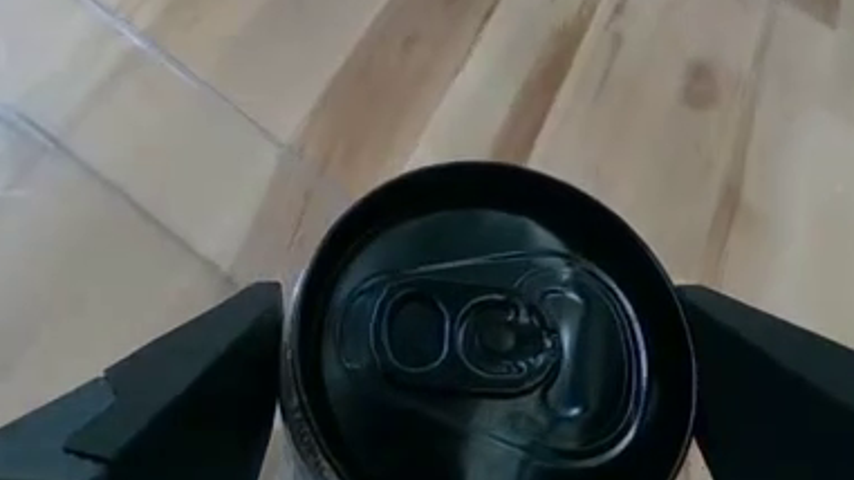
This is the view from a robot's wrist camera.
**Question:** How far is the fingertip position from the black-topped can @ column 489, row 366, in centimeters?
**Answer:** 1.7 cm

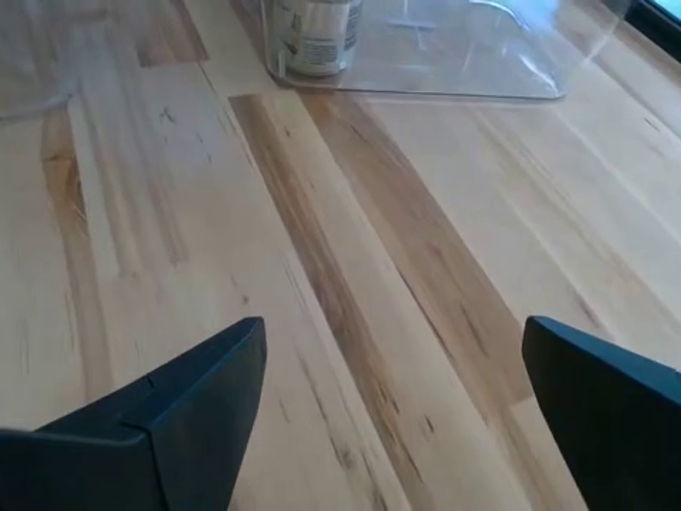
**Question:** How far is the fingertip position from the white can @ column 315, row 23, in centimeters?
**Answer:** 23.6 cm

